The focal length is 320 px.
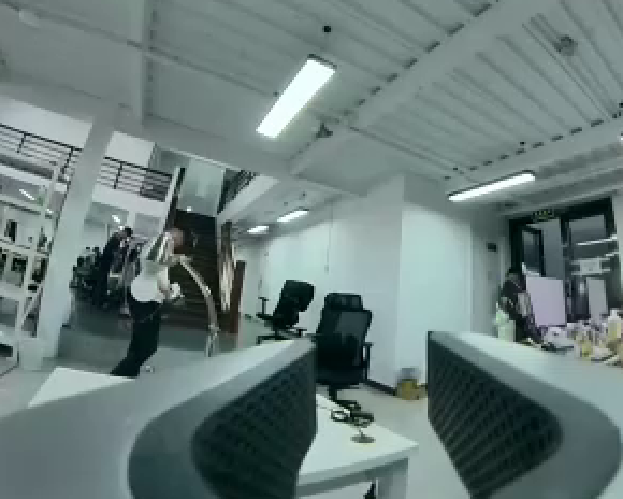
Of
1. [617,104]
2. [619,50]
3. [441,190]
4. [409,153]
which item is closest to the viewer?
[619,50]

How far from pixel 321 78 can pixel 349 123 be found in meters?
1.082

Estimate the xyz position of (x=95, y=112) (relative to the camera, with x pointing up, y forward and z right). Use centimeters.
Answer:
(147.6, 340.4, -263.4)

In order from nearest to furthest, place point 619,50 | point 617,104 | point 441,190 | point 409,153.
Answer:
1. point 619,50
2. point 617,104
3. point 409,153
4. point 441,190

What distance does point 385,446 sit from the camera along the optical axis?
71.1 cm

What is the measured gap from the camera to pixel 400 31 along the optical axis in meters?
1.880

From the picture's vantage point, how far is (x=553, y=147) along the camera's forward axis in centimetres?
289.2

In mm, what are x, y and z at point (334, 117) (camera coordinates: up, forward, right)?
(1379, 3212, 209)

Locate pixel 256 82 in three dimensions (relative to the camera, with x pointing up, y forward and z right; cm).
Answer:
(153.1, 280.5, -56.1)

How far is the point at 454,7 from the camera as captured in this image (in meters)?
1.568

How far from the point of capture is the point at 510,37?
66.48 inches

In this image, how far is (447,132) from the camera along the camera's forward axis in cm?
314.3

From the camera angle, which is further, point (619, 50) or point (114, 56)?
point (114, 56)

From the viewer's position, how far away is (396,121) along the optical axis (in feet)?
10.126

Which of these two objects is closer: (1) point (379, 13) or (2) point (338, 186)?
(1) point (379, 13)

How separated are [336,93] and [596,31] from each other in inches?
88.82

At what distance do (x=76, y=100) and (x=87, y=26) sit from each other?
1412 mm

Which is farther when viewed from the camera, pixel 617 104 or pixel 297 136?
pixel 297 136

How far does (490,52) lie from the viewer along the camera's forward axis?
6.170 feet

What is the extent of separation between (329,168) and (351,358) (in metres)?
2.543

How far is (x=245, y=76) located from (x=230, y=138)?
4.665 feet

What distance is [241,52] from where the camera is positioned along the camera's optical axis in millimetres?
2395

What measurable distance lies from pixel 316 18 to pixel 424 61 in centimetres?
87.2
